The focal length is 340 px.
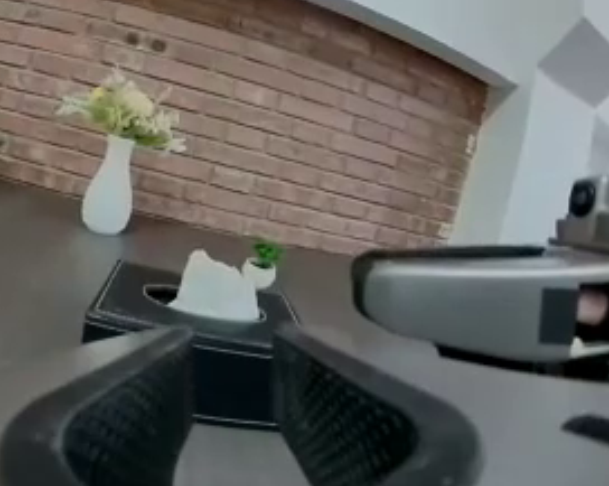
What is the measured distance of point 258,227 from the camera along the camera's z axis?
3.085 ft

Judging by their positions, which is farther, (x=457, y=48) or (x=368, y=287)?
(x=457, y=48)

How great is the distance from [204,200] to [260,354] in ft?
2.093

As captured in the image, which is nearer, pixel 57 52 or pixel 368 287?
pixel 368 287

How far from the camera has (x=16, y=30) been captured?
1.795 ft

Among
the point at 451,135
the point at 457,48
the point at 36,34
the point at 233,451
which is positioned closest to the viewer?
the point at 233,451

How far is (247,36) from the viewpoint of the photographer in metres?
0.762

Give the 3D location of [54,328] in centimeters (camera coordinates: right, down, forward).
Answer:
(-28.0, 11.2, 33.0)

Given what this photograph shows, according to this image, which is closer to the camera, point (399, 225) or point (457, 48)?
point (457, 48)

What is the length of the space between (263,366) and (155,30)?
0.809 meters

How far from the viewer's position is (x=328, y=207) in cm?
99.2

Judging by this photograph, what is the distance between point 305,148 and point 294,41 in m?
0.300

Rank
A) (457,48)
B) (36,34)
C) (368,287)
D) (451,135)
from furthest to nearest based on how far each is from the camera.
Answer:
(451,135), (457,48), (36,34), (368,287)

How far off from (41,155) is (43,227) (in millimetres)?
298

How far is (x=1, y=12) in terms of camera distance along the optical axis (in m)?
0.512

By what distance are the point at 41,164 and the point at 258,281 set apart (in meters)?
0.641

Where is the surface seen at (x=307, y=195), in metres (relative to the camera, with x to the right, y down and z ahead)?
(0.011, -0.132, 0.960)

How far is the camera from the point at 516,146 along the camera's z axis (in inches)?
38.09

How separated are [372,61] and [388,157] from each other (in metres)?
0.291

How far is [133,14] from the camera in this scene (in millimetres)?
644

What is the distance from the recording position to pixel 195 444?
0.284 m

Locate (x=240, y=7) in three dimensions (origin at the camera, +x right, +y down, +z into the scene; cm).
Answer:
(-14.7, -60.8, 72.9)

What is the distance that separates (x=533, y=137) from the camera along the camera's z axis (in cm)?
95.0
